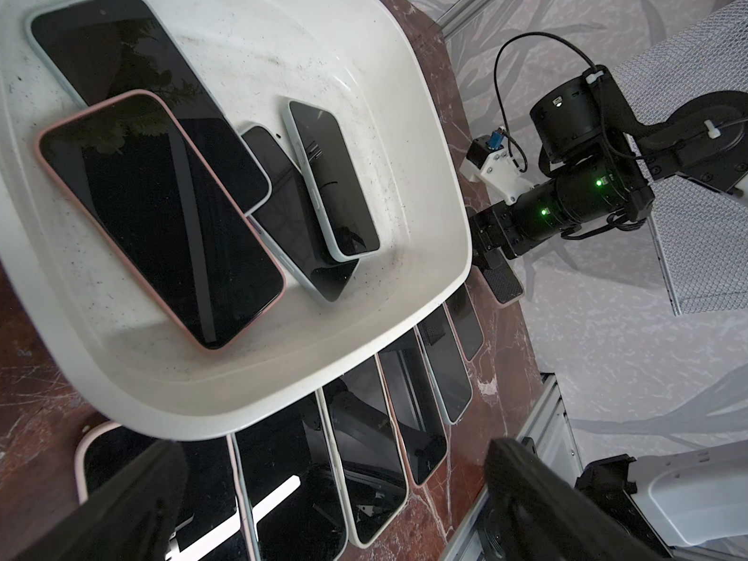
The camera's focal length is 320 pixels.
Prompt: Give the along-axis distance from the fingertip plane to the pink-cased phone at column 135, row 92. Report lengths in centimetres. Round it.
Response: 15 cm

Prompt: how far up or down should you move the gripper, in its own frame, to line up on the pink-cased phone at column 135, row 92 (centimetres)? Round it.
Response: 9 cm up

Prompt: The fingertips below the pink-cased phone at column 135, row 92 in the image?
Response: yes

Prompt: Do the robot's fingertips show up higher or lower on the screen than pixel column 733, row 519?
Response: higher

